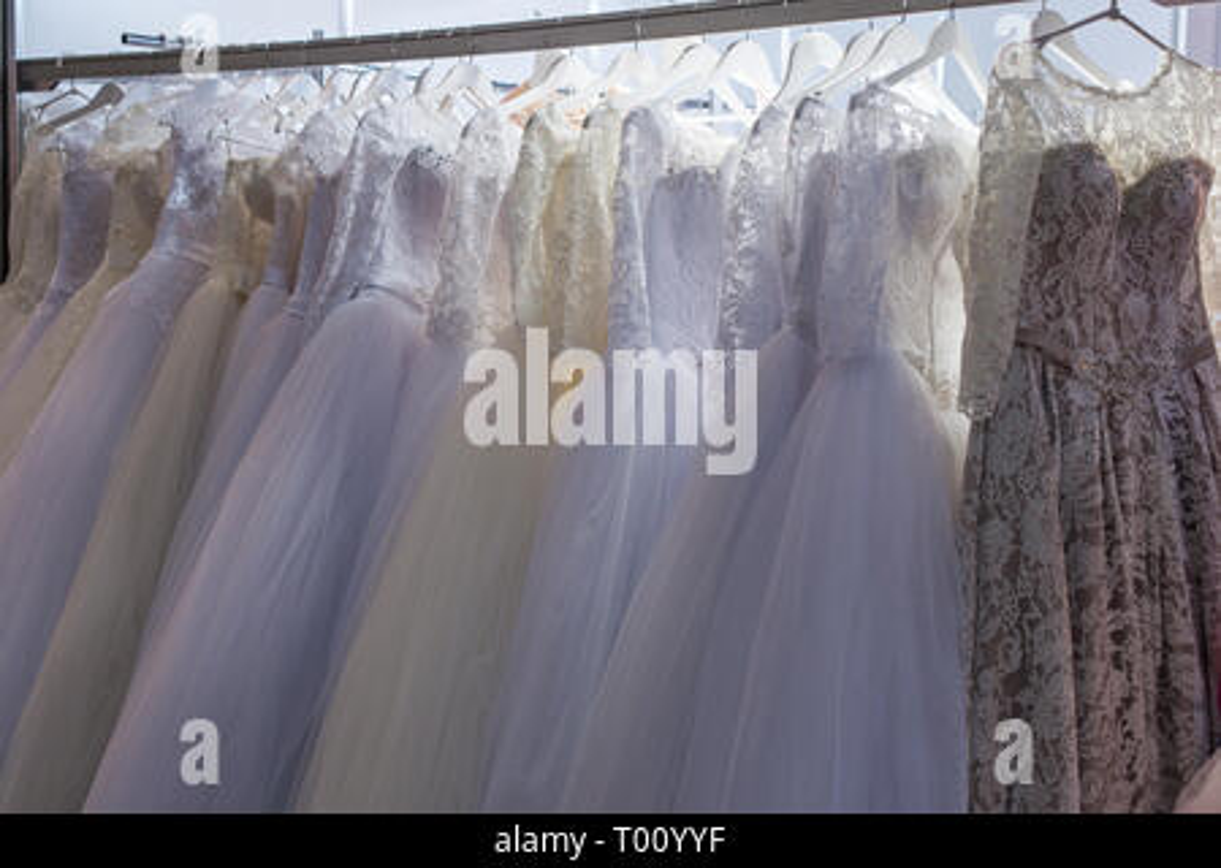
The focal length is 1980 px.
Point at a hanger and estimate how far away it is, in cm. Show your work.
Location: (617, 77)
Edge pixels: (560, 109), (647, 58)
Size in the image = sqrt((647 - 560)**2 + (109 - 58)**2) = 101 px
True size ~ 18.4 cm
Distance = focal length * true size / size in the image = 1980 * 18.4 / 101 = 360.7 cm
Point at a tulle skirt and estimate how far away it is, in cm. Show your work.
Location: (267, 579)
Edge pixels: (169, 806), (392, 297)
Size in the image = sqrt((392 - 169)**2 + (806 - 297)**2) = 556 px
True size ~ 96.0 cm
Distance = focal length * true size / size in the image = 1980 * 96.0 / 556 = 341.9 cm
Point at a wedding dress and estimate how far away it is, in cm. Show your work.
Location: (714, 503)
Edge pixels: (622, 806), (823, 107)
Size in the image = sqrt((823 - 622)**2 + (806 - 107)**2) = 727 px
True size ~ 112.1 cm
Distance = focal length * true size / size in the image = 1980 * 112.1 / 727 = 305.3 cm
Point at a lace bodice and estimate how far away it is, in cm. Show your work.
Location: (894, 237)
Edge pixels: (888, 348), (899, 96)
Size in the image = sqrt((899 - 888)**2 + (348 - 96)**2) = 252 px
True size ~ 39.1 cm
Distance = focal length * true size / size in the image = 1980 * 39.1 / 252 = 307.2 cm
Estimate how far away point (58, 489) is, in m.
3.859
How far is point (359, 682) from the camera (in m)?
3.243
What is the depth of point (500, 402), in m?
3.452
